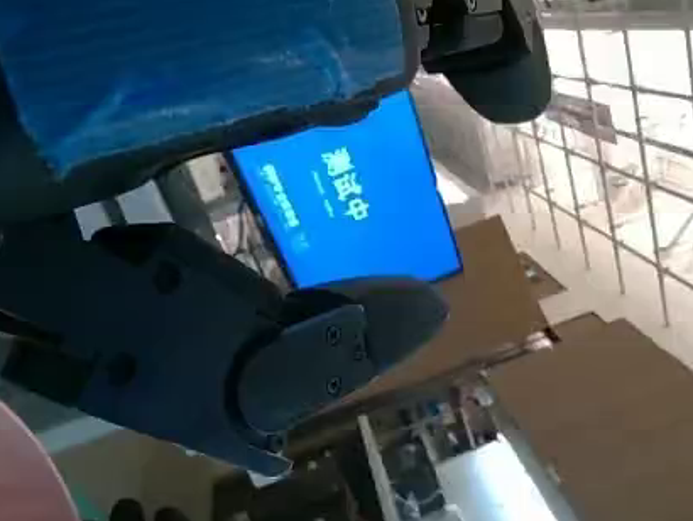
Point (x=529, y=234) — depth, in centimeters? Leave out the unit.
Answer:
551
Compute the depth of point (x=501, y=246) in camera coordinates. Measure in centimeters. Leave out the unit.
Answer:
407
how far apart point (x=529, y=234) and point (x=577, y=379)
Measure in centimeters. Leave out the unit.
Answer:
227
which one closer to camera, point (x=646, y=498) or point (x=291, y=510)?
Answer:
point (x=646, y=498)
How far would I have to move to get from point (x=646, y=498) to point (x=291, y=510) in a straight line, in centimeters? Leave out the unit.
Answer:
156
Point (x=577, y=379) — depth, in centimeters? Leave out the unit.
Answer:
344
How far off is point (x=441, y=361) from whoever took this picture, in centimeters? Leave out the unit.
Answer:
370
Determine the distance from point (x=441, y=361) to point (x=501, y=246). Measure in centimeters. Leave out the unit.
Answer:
87
